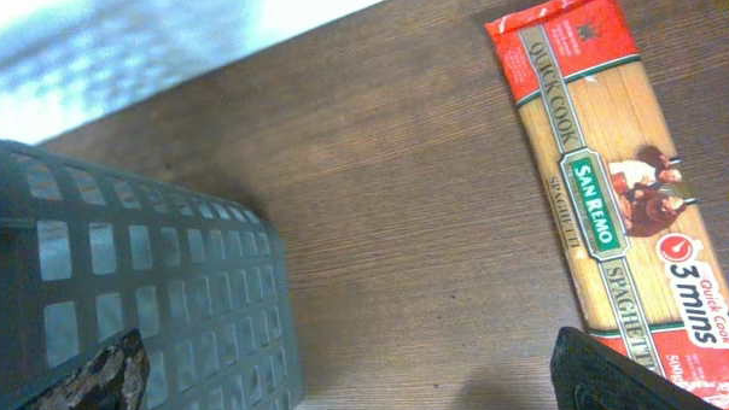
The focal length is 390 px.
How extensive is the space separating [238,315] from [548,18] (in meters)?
0.321

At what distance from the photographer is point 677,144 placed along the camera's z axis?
0.289 metres

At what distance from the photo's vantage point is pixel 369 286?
1.178ft

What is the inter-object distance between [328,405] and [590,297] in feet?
0.805

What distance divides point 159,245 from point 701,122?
37.6 cm

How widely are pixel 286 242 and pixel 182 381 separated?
0.596 feet

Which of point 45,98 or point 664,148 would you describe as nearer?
point 664,148

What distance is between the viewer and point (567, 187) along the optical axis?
28.9 centimetres

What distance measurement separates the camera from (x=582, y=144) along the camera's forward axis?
28.4 cm

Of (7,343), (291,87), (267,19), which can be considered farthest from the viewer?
(291,87)

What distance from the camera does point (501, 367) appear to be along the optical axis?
0.320m

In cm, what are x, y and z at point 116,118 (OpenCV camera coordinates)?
(-30.7, -10.7, 47.3)

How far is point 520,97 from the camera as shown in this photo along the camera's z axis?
0.310m

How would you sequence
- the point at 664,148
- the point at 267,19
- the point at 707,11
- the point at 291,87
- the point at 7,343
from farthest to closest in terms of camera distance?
the point at 291,87 > the point at 267,19 > the point at 707,11 > the point at 664,148 > the point at 7,343

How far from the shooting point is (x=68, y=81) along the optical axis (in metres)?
0.390

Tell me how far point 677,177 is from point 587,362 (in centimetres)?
25.3

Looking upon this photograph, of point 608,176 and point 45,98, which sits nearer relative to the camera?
point 608,176

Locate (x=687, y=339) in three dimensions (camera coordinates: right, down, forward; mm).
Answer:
(208, 87, 257)

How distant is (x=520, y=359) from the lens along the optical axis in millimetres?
316

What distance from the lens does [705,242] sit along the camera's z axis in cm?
25.6

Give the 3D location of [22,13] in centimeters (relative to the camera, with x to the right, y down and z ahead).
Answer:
(-26.3, -14.7, 29.0)

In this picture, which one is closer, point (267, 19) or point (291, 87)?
point (267, 19)

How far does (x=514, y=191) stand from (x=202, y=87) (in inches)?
13.63
